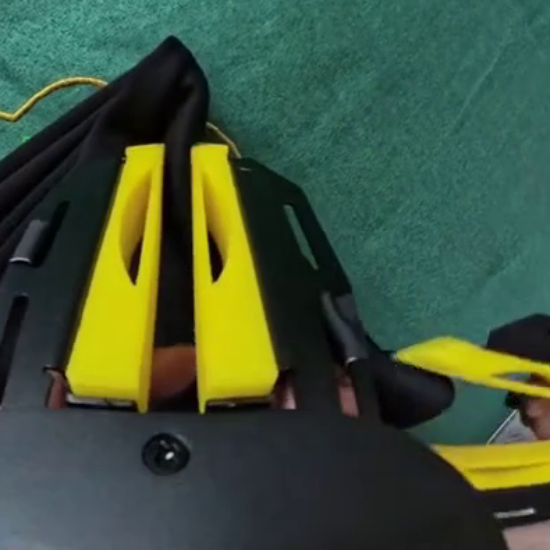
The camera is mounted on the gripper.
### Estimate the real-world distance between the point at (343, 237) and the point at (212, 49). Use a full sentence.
distance from the point at (343, 237) to the point at (212, 49) is roughly 6.5 inches

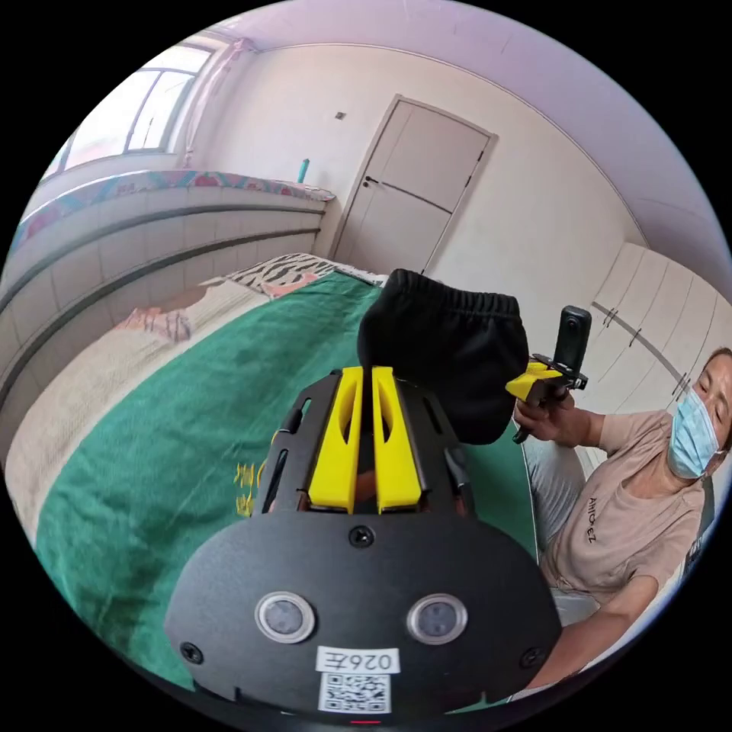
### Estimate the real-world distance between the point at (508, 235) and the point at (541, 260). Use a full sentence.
distance from the point at (508, 235) to the point at (541, 260) is roughly 26.6 inches

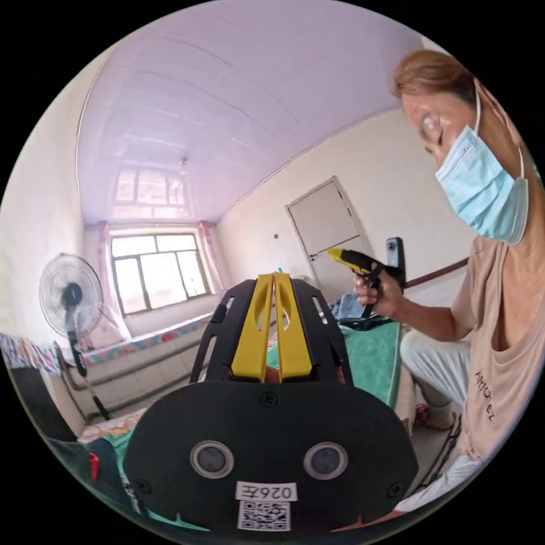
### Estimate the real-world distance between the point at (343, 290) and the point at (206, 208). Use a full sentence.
distance from the point at (343, 290) to the point at (206, 208) is roughly 173.8 inches

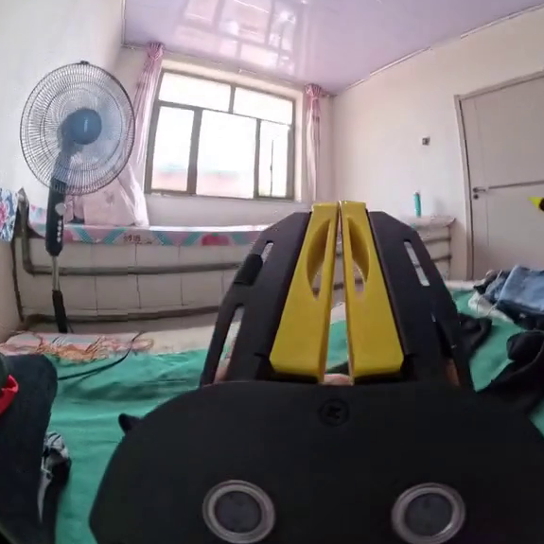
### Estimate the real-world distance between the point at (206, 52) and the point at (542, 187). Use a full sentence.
distance from the point at (206, 52) to the point at (542, 187) is roughly 213.7 inches

